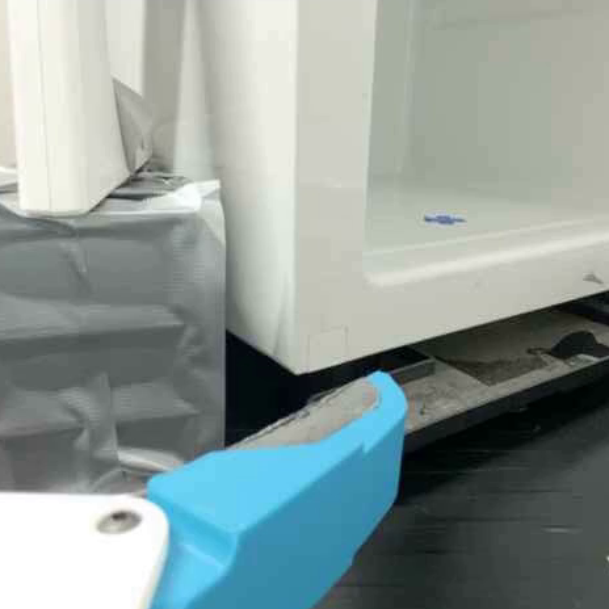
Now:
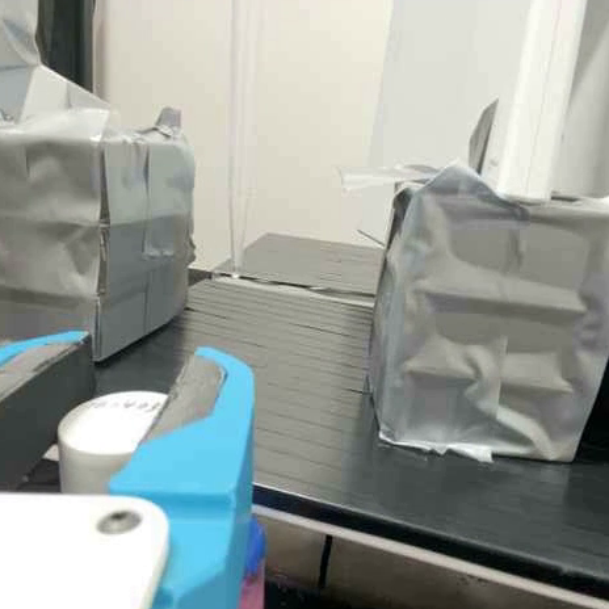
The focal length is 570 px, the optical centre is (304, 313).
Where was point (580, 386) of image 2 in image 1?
[206, 405]
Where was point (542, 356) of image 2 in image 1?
[153, 383]
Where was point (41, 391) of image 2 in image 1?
out of view
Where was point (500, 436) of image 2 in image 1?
[138, 479]
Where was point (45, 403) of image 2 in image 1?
out of view
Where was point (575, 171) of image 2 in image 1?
[197, 150]
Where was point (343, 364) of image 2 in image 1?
hidden
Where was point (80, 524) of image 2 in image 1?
on the gripper
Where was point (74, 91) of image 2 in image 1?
out of view
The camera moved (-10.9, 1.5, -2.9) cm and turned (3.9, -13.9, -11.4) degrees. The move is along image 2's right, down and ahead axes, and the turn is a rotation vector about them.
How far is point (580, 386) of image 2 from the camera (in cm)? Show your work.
Match in image 1: (206, 405)
Lens distortion: small
With the camera's turn undone = (206, 405) rotated by (-3.9, 13.9, 11.4) degrees = (324, 436)
Shift in x = 324 - 580 = -256 px
Pixels from centre = 324 - 304 = 20 px
Depth = (focal length * move right - pixels from centre * move ahead) / shift = (570 * (-10.9) - 20 * (-2.9)) / (-256) = (-6213 - (-58)) / (-256) = -6155 / (-256) = 24.0 cm
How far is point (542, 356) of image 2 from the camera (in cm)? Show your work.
Match in image 1: (153, 383)
Lens distortion: small
With the camera's turn undone = (153, 383) rotated by (-3.9, 13.9, 11.4) degrees = (279, 402)
Shift in x = 279 - 542 = -263 px
Pixels from centre = 279 - 304 = -25 px
Depth = (focal length * move right - pixels from centre * move ahead) / shift = (570 * (-10.9) - (-25) * (-2.9)) / (-263) = (-6213 - 72.5) / (-263) = -6285.5 / (-263) = 23.9 cm
